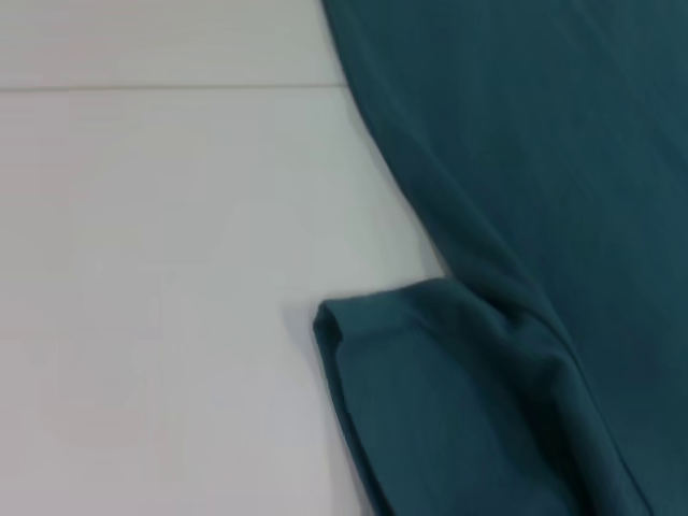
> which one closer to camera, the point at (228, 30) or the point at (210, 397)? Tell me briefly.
Going with the point at (210, 397).
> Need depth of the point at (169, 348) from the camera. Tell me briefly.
About 22.6 cm from the camera.
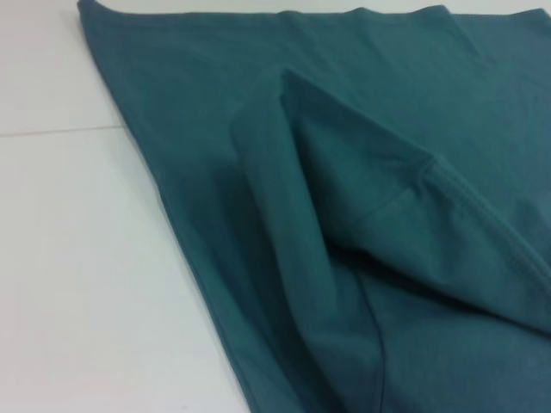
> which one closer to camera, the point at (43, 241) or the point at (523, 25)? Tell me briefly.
Going with the point at (43, 241).
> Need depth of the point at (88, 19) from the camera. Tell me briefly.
About 39.7 cm from the camera.
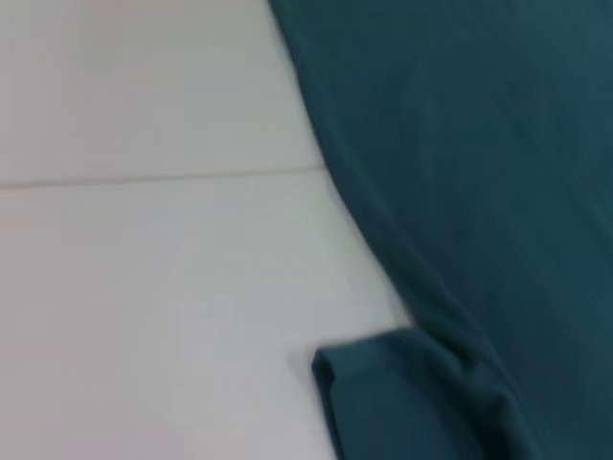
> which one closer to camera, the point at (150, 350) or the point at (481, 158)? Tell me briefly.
Going with the point at (150, 350).
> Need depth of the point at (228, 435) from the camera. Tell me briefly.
About 24.9 cm from the camera.
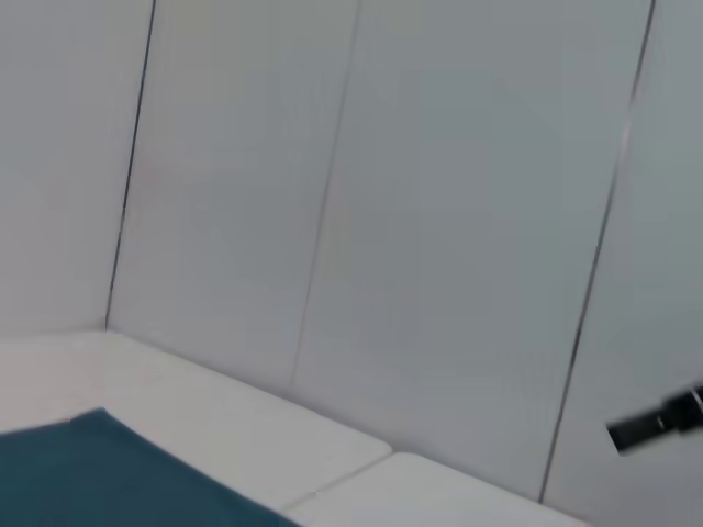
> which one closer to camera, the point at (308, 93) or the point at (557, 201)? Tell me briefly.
Going with the point at (557, 201).
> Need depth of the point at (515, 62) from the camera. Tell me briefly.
About 83.0 cm from the camera.
